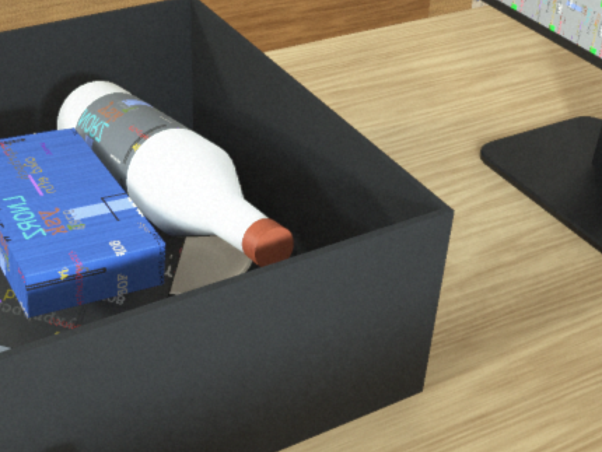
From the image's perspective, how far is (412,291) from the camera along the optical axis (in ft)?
2.167

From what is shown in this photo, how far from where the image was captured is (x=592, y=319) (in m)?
0.815

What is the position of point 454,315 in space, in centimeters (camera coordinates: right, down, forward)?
(12.8, 7.5, 81.0)

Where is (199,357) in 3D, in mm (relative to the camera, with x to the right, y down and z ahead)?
(-62, 81, 584)

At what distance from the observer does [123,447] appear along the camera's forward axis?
1.944 feet

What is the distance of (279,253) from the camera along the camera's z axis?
631 millimetres

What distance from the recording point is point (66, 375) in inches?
21.03

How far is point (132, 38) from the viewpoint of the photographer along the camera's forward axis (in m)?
0.892

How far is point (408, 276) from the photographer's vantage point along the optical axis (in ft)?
2.128

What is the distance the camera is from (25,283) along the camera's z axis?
59.9cm

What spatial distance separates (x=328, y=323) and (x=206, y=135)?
0.380 meters

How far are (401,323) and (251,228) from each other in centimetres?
13.1

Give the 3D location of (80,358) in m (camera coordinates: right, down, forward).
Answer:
(-0.124, 0.075, 0.533)

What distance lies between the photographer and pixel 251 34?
2810mm

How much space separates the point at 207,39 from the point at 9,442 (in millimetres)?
470
